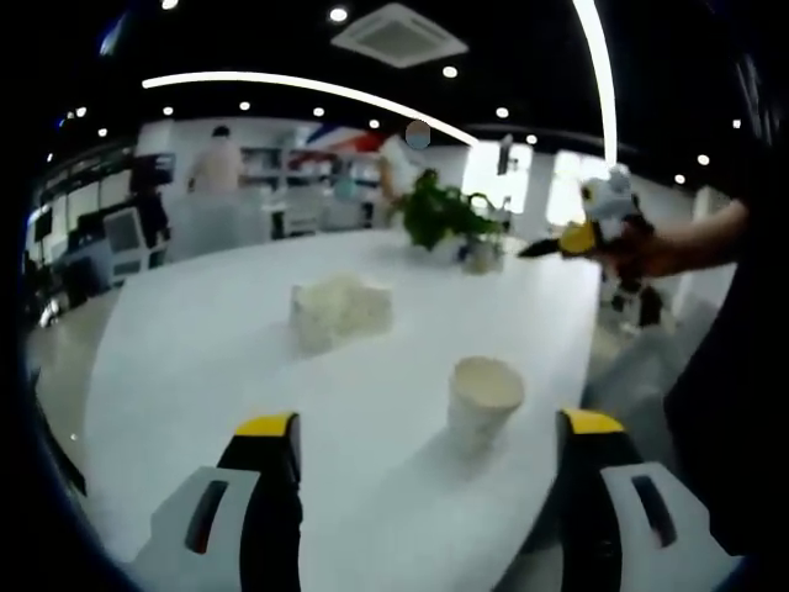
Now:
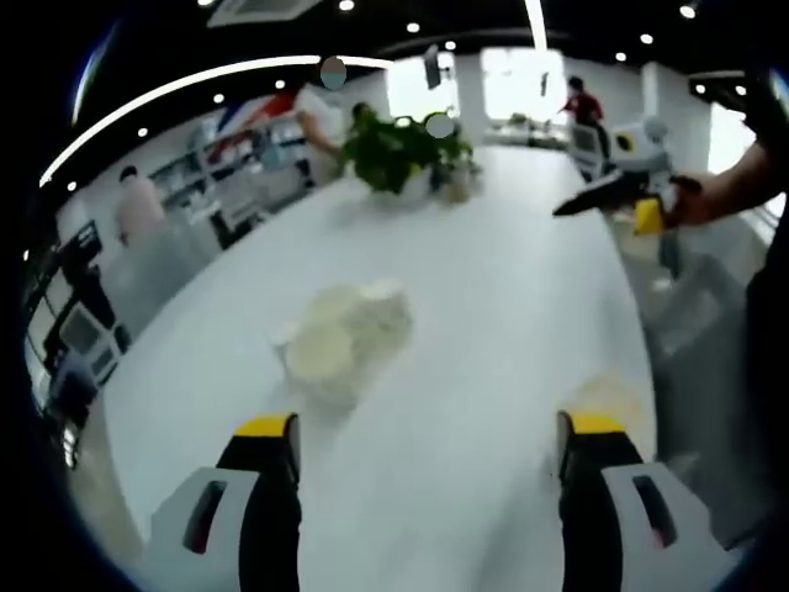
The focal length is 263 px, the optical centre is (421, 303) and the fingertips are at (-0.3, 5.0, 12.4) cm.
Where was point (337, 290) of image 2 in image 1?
[350, 278]
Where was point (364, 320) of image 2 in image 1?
[359, 300]
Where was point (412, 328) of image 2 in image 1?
[392, 325]
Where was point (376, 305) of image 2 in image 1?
[371, 293]
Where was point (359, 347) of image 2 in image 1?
[347, 318]
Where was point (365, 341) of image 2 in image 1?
[353, 317]
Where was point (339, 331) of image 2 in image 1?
[339, 294]
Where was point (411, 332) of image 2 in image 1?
[390, 327]
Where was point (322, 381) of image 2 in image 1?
[313, 314]
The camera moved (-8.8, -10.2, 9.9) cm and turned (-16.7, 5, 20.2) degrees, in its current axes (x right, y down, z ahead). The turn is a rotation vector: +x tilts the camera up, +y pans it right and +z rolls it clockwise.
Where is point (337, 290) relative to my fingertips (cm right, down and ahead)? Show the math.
Same point in image 1: (350, 278)
Lens distortion: small
Without the rotation = (350, 278) rotated by (16.7, -5, -20.2) degrees = (301, 230)
Shift in y = 230 - 290 = -60 px
Pixels from centre = 230 - 303 = -73 px
Depth = (focal length * move down - pixels from centre * move ahead) / shift = (263 * (-10.2) - (-73) * 9.9) / (-60) = (-2682.6 - (-722.7)) / (-60) = -1959.9 / (-60) = 32.7 cm
Right of the camera ≈ -11.0 cm
Down from the camera ≈ -1.7 cm
From the fingertips = (right, down, depth) - fingertips = (-11.0, -1.7, 32.7) - (-0.3, 5.0, 12.4) = (-10.7, -6.7, 20.3) cm
Between the fingers? no
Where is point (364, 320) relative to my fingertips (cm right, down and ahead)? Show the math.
Same point in image 1: (359, 300)
Lens distortion: small
Without the rotation = (359, 300) rotated by (16.7, -5, -20.2) degrees = (321, 249)
Shift in y = 249 - 320 = -71 px
Pixels from centre = 249 - 303 = -54 px
Depth = (focal length * move down - pixels from centre * move ahead) / shift = (263 * (-10.2) - (-54) * 9.9) / (-71) = (-2682.6 - (-534.6)) / (-71) = -2148 / (-71) = 30.3 cm
Right of the camera ≈ -6.7 cm
Down from the camera ≈ 1.9 cm
From the fingertips = (right, down, depth) - fingertips = (-6.7, 1.9, 30.3) - (-0.3, 5.0, 12.4) = (-6.4, -3.1, 17.9) cm
Between the fingers? no
